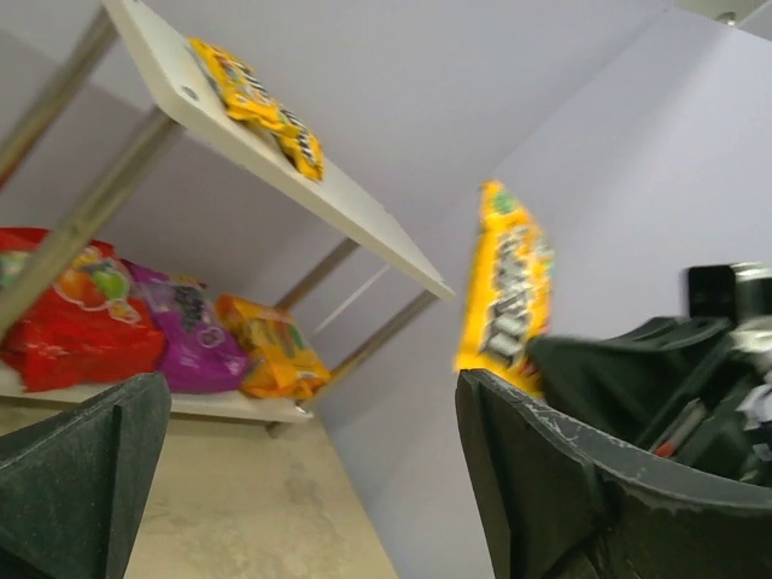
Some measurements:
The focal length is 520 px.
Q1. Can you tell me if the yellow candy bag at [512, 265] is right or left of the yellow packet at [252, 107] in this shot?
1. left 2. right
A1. 2.

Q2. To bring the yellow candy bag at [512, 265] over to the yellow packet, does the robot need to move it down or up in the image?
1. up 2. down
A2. 1.

